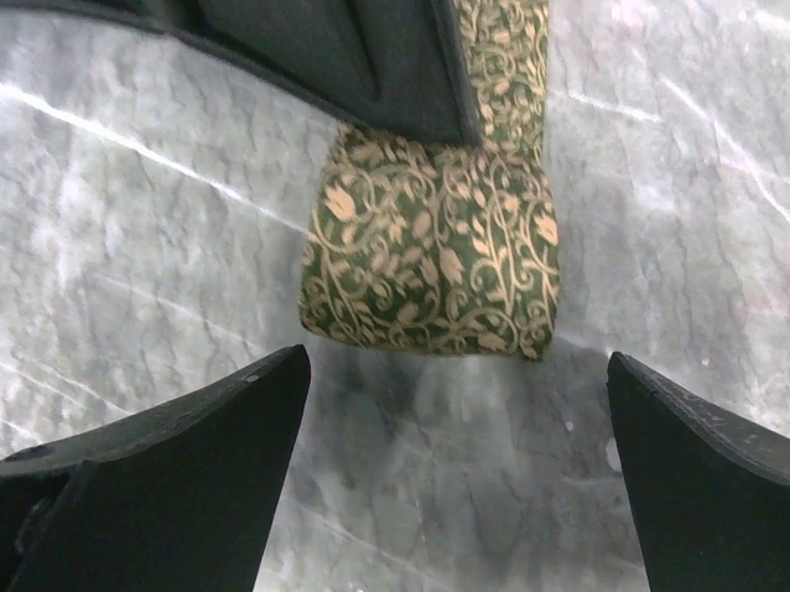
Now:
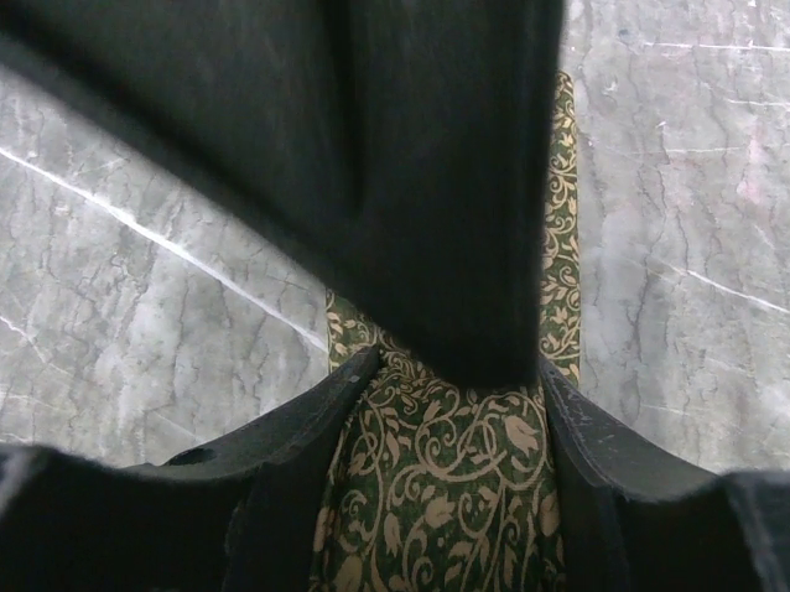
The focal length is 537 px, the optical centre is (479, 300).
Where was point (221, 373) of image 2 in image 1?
[148, 231]
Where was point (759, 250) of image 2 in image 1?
[633, 67]
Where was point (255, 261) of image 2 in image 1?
[167, 128]
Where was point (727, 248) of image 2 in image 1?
[603, 68]
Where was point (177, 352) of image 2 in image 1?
[106, 218]
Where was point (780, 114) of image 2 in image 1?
out of view
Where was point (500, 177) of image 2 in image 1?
moved
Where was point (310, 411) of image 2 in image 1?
on the gripper
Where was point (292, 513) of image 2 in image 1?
on the gripper
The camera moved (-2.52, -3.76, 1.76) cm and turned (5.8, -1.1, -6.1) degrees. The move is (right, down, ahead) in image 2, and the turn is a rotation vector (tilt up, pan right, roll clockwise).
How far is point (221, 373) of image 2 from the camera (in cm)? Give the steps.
Same point in image 1: (148, 231)
Lens distortion: small
Without the rotation = (148, 231) rotated by (-5.8, 1.1, 6.1) degrees = (172, 253)
Parallax in y = 253 − 373 = -120 px
Pixels from centre = 253 − 300 = -47 px
Depth = (focal length × move down − pixels from centre × move ahead) / parallax = (537 × (-3.76) − (-47) × 1.76) / (-120) = (-2019.12 − (-82.72)) / (-120) = -1936.4 / (-120) = 16.1 cm
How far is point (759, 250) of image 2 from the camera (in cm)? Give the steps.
Same point in image 1: (633, 67)
Lens distortion: small
Without the rotation = (633, 67) rotated by (-5.8, 1.1, 6.1) degrees = (659, 145)
Parallax in y = 145 − 250 = -105 px
Pixels from centre = 145 − 300 = -155 px
Depth = (focal length × move down − pixels from centre × move ahead) / parallax = (537 × (-3.76) − (-155) × 1.76) / (-105) = (-2019.12 − (-272.8)) / (-105) = -1746.32 / (-105) = 16.6 cm
